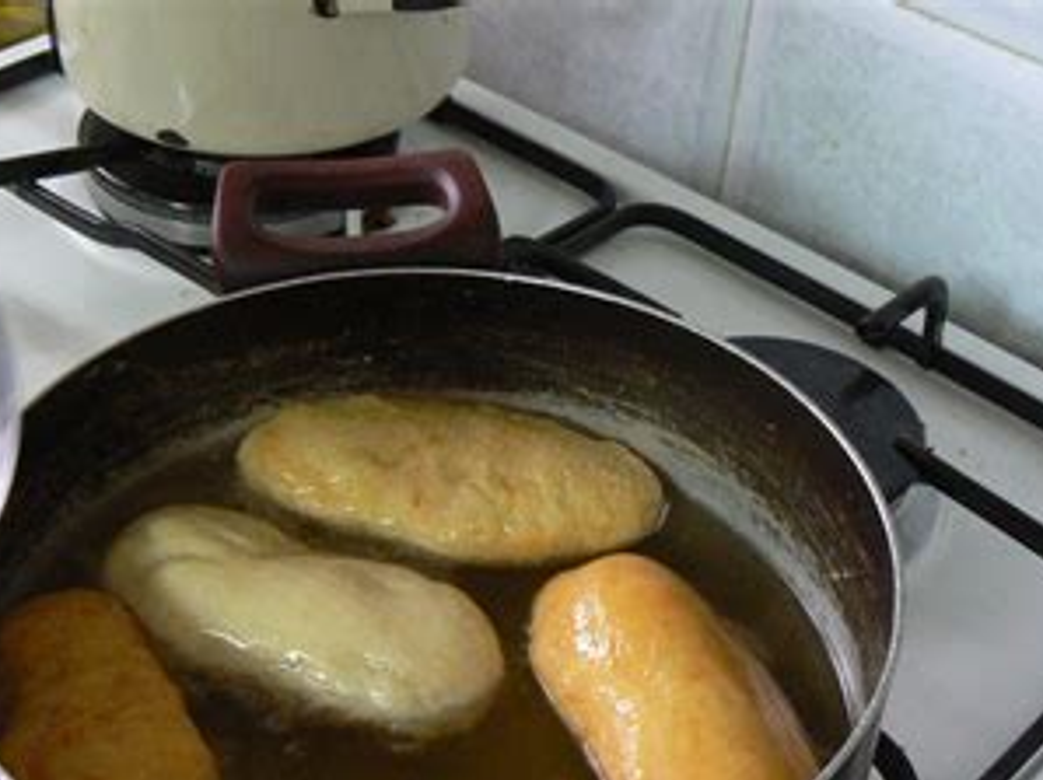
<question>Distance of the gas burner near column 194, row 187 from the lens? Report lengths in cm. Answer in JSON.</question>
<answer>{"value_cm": 80.7}</answer>
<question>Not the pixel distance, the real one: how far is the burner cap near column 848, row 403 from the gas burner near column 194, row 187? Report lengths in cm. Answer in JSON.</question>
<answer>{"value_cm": 22.1}</answer>
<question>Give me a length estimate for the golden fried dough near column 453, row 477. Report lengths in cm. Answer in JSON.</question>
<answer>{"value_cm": 11.2}</answer>
